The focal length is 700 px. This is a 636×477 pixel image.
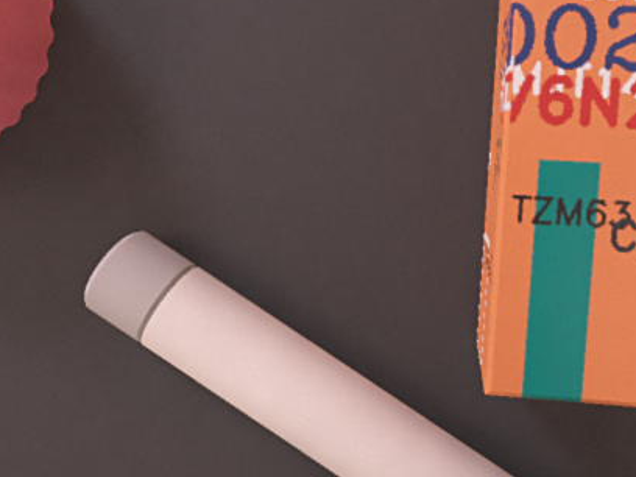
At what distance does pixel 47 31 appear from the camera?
0.455ft

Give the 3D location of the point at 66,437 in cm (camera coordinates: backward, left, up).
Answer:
(-14.9, 5.1, -4.0)

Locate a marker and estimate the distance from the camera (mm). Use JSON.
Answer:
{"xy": [351, 426], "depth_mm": 121}

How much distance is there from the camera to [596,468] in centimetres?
13.0

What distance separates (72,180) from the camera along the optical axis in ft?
0.470

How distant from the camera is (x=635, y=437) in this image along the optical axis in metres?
0.128

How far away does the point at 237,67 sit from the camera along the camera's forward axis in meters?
0.135

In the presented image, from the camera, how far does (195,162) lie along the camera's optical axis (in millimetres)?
138

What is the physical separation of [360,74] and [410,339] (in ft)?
0.167

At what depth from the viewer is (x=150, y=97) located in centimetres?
13.8

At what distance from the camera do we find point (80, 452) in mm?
149

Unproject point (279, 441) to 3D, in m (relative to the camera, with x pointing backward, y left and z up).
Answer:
(-0.141, 0.007, -0.040)
